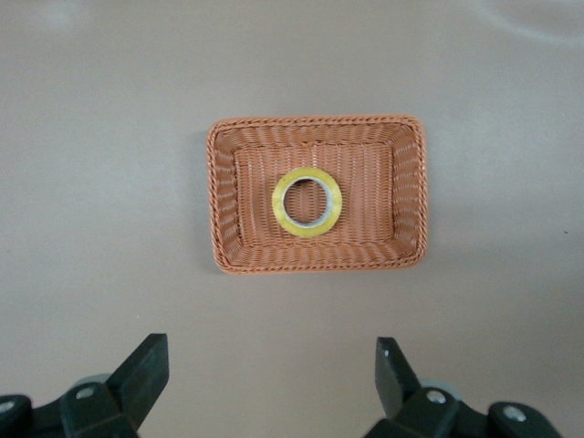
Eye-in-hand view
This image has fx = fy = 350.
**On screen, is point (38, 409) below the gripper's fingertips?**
yes

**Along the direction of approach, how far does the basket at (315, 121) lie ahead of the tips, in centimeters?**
40.2

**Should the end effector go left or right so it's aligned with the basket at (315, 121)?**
right

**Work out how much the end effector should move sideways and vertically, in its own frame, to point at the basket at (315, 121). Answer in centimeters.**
right by 4.1 / up by 18.5

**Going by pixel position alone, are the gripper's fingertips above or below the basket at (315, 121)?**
below

